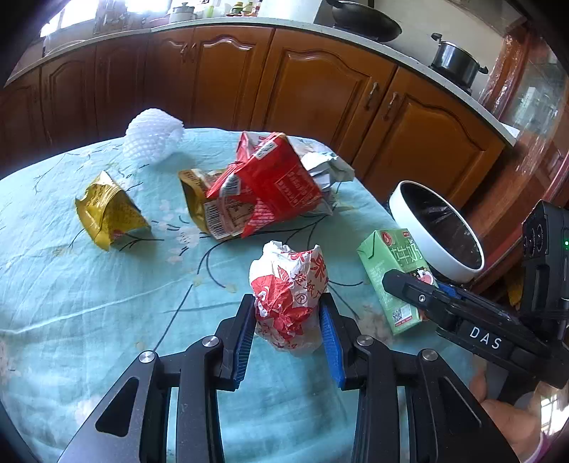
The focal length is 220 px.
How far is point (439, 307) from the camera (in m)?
0.103
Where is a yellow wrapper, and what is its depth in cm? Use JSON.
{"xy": [107, 214], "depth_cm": 12.4}
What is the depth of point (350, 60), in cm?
50.6
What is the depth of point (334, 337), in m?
0.079
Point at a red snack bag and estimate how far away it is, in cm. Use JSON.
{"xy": [270, 185], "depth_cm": 15.0}
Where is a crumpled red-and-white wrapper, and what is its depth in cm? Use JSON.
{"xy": [288, 296], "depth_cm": 10.0}
